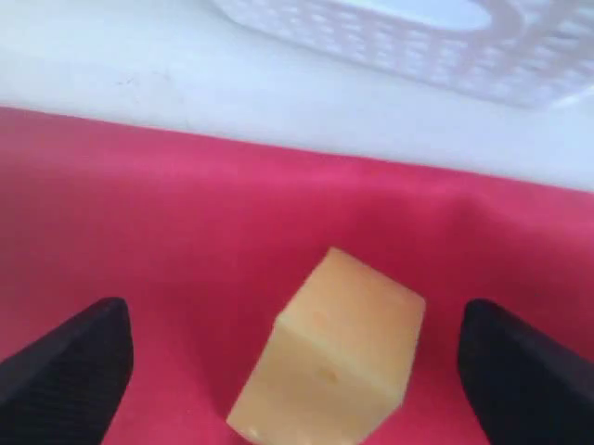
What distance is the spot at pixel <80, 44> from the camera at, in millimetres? Depth: 171 mm.
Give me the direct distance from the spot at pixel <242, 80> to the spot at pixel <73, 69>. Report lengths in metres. Looks like 0.066 m.
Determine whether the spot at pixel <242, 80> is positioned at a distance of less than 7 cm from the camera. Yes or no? No.
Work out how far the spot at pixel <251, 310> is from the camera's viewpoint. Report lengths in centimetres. Maybe 14.6 cm.
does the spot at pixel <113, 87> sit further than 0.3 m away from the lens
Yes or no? No.
